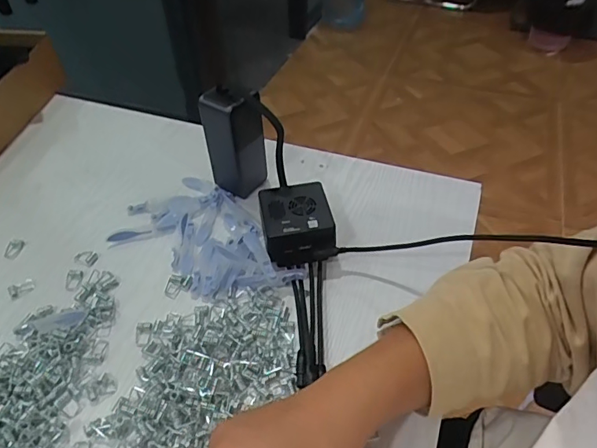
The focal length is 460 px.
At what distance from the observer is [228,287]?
472mm

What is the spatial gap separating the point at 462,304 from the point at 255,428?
0.19m

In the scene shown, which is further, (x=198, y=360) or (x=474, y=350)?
(x=198, y=360)

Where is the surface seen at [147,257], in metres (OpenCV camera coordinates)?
(-0.168, 0.038, 0.512)

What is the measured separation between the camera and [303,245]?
479 mm

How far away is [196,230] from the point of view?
1.752ft

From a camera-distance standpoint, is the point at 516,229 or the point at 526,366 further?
the point at 516,229

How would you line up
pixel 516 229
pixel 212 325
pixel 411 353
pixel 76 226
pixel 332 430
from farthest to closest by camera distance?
1. pixel 516 229
2. pixel 76 226
3. pixel 212 325
4. pixel 411 353
5. pixel 332 430

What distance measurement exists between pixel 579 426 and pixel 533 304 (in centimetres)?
9.3

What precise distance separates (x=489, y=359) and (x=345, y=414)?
0.404 ft

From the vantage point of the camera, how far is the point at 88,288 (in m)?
0.48

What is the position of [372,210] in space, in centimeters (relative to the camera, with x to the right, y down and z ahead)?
(8.9, -1.6, 55.5)

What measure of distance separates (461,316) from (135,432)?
278mm

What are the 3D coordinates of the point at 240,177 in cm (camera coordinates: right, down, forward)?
(-7.0, -5.5, 55.3)

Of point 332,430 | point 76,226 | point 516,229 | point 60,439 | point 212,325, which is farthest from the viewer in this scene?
point 516,229

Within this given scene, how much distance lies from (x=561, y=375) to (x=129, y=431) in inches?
14.44

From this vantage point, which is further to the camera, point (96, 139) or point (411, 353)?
point (96, 139)

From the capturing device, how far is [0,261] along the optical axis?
518 millimetres

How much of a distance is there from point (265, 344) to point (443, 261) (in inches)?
8.60

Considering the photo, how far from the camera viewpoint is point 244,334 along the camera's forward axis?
43.2 cm

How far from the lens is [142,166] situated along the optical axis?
2.068 ft

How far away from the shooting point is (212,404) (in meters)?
0.38

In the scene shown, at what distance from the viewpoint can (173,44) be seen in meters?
1.57
